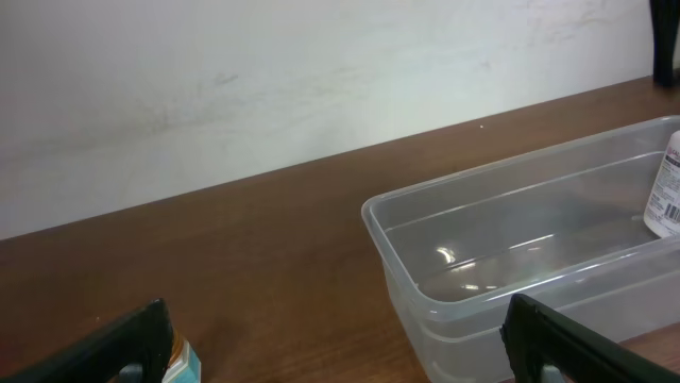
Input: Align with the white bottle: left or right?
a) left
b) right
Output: b) right
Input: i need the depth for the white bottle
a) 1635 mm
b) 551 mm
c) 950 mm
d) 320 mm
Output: d) 320 mm
